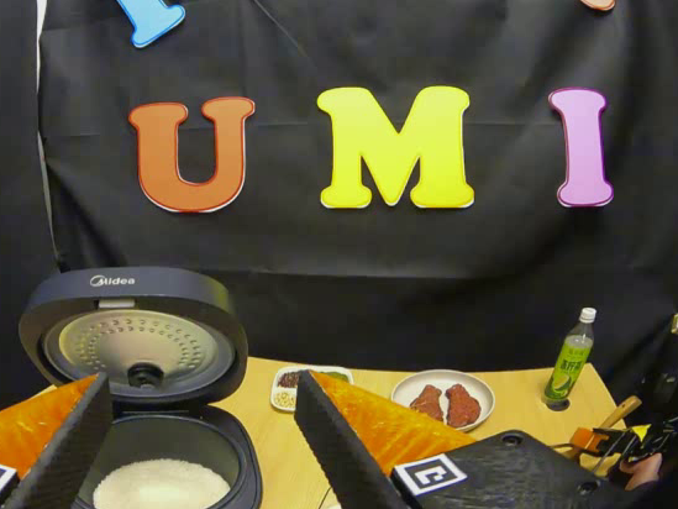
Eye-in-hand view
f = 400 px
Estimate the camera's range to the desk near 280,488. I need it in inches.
About 17.2 in from the camera.
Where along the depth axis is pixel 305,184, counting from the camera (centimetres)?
About 84.5 cm from the camera.
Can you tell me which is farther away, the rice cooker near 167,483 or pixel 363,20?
Pixel 363,20 sits farther back.
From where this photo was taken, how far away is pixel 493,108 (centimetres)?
Somewhere near 77.7 cm.
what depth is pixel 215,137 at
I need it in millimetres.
It's about 825 mm away.
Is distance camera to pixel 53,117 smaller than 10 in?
No
